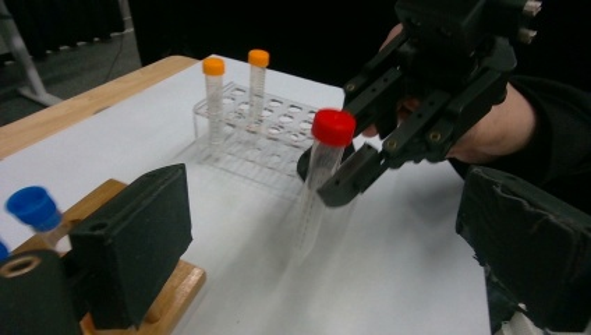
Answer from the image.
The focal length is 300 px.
How wide should I open the fingers to get around the red cap at (333, 126)?
2.0 cm
What is the distance between the camera and the red cap at (333, 126)?
A: 28.9 cm B: 7.7 cm C: 4.0 cm D: 14.9 cm
D: 14.9 cm
What's the distance from my viewpoint to the orange cap at (257, 55)?
A: 18.0 cm B: 10.1 cm C: 31.9 cm D: 5.7 cm
C: 31.9 cm
